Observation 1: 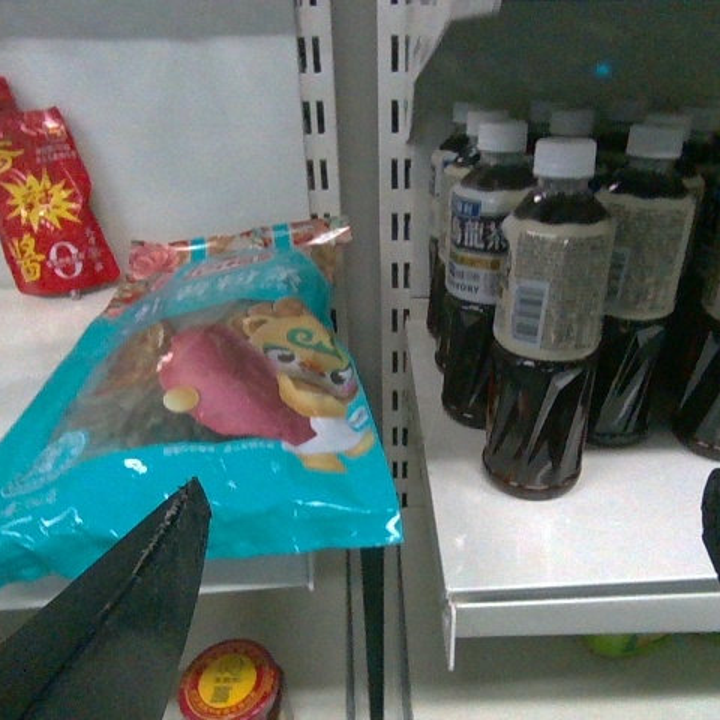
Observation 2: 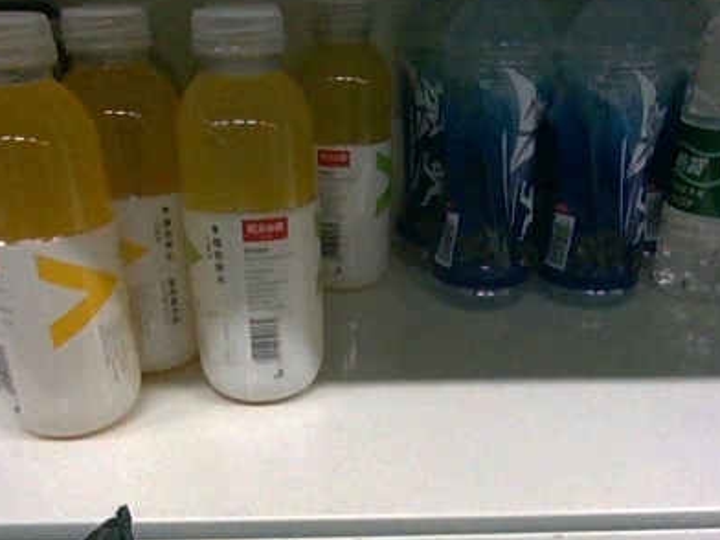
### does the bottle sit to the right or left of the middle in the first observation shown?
right

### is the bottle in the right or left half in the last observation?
left

